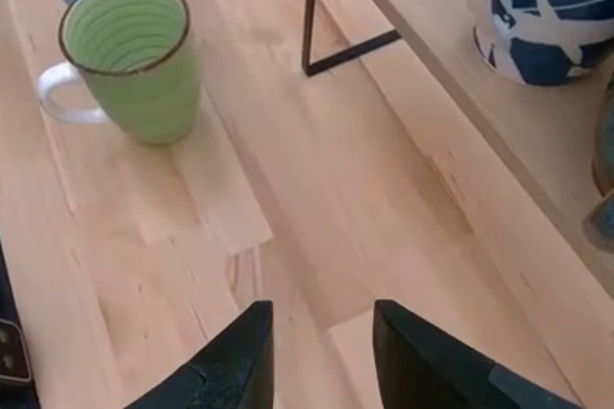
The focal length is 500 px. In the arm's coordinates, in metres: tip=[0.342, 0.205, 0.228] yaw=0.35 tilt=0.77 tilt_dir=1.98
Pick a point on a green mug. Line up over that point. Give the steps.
Green mug: pixel (128, 51)
Going straight down, the gripper lands at: (318, 406)
Error right in the image: about -0.140 m
Error up in the image: about 0.251 m
Image right, in the arm's axes = (cos(yaw), sin(yaw)) = (cos(0.35), sin(0.35)) = (0.939, 0.343)
Image up, in the arm's axes = (-sin(yaw), cos(yaw)) = (-0.343, 0.939)
Move = error right * image right + error up * image up = -0.140 * (0.939, 0.343) + 0.251 * (-0.343, 0.939) = (-0.218, 0.188) m
Goal = tip + move = (0.342, 0.205) + (-0.218, 0.188) = (0.124, 0.393) m
Distance to move = sqrt((-0.218)^2 + 0.188^2) = 0.288 m
Lined up to begin with (within 0.02 m)? 0.288 >= 0.02, so no
